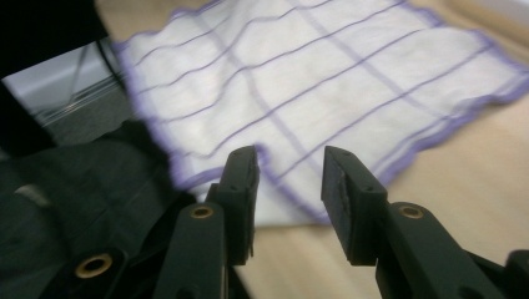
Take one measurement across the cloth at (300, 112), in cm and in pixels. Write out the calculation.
Real size ~ 25.4 cm
Edge pixels: (137, 112), (477, 112)
Size in the image = 477 - 137 = 340 px
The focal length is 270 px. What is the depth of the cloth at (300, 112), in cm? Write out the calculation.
Depth = focal length * real size / size in the image = 270 * 25.4 / 340 = 20.2 cm
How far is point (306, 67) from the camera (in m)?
0.225
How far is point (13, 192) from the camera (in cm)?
26.4
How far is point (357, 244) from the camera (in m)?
0.075
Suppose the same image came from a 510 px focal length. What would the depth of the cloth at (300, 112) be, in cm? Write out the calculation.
Depth = focal length * real size / size in the image = 510 * 25.4 / 340 = 38.1 cm
